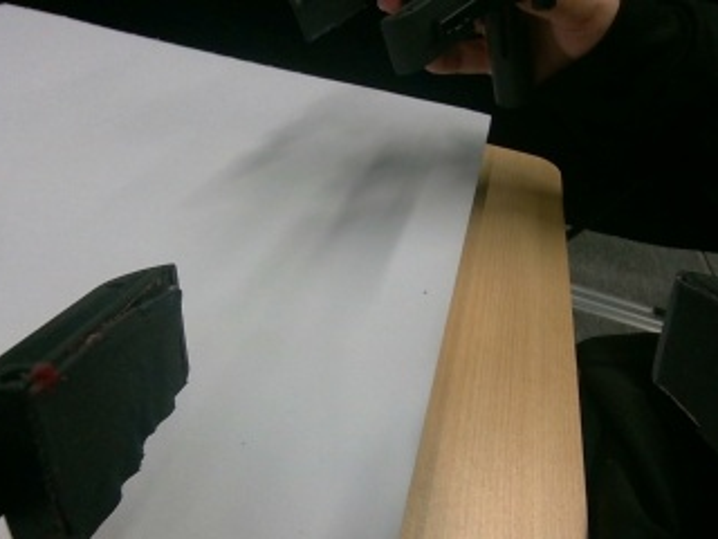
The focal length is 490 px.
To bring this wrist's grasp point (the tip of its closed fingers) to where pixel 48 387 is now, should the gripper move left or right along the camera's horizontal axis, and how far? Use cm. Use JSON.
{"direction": "left", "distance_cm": 4.7}

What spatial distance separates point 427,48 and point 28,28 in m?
0.454

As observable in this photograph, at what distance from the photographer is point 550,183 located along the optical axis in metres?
0.410

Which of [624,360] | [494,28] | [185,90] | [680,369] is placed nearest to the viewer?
[680,369]

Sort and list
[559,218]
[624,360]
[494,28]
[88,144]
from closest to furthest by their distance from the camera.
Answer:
[624,360]
[494,28]
[88,144]
[559,218]

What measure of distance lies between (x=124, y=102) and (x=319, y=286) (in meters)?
0.248

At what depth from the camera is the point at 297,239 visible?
0.886 feet

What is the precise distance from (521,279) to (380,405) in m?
0.150

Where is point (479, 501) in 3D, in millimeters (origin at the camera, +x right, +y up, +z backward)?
(46, -89, -184)

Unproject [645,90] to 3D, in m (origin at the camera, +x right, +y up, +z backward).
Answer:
(0.177, 0.110, -0.293)

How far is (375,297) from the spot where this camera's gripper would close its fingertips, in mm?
128

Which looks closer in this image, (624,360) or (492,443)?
(492,443)

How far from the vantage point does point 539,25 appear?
0.285 meters

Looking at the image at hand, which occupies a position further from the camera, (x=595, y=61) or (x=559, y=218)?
(x=559, y=218)

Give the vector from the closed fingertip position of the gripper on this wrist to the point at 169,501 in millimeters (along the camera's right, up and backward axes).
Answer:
(-73, -66, -42)

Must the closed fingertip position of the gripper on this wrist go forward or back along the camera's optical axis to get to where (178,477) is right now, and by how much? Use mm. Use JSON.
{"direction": "forward", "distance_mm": 48}

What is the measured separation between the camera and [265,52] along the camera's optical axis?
4.275 feet

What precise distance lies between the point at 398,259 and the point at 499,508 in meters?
0.132

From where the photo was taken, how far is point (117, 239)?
0.824ft

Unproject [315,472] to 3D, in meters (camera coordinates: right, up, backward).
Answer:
(-0.015, -0.070, -0.168)

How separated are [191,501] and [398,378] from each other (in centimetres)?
8.9

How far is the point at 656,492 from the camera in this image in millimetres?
191

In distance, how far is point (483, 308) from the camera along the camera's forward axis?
274 millimetres

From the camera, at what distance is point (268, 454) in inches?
6.74

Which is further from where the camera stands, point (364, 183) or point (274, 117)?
point (274, 117)

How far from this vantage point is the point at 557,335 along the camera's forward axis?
0.264m

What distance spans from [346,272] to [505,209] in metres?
0.167
